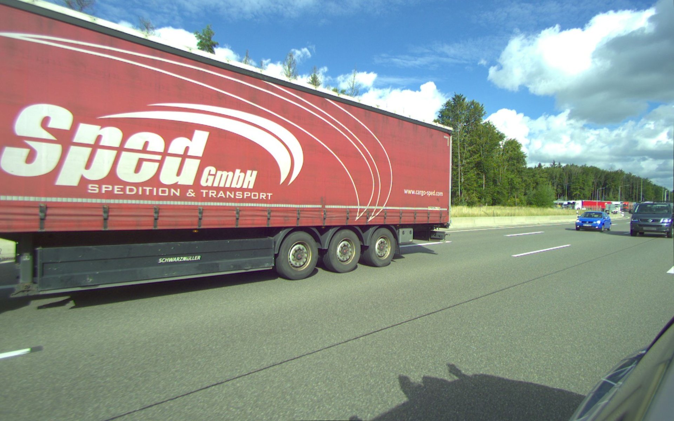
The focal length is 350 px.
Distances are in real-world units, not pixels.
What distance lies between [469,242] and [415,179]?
22.9ft

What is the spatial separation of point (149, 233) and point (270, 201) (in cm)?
211

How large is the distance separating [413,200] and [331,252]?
279 cm

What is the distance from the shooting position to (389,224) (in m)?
9.63

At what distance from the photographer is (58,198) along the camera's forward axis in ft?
15.0

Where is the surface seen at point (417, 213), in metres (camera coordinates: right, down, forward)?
(2.36, 0.18, 9.70)

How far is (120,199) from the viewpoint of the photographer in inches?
198

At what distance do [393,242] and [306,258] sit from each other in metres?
2.82

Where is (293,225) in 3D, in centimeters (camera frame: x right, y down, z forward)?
(-83, 38, 737)

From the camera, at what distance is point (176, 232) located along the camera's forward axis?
589 cm

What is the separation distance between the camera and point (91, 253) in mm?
5008

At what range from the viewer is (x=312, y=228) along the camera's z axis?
7.90 meters

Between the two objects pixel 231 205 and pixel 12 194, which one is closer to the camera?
pixel 12 194

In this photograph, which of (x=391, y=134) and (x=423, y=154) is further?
(x=423, y=154)

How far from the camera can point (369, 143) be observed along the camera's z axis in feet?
27.7

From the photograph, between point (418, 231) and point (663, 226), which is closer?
point (418, 231)

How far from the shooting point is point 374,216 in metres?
8.52

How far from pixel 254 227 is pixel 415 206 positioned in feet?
15.6

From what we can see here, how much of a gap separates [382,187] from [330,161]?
1.78 m

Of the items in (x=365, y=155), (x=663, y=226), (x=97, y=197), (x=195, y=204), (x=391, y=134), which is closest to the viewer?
(x=97, y=197)

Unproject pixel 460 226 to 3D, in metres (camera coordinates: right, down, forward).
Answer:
(9.31, 1.43, 25.27)

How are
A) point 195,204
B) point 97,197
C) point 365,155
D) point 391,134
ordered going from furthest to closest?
point 391,134, point 365,155, point 195,204, point 97,197

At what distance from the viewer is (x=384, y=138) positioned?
879cm
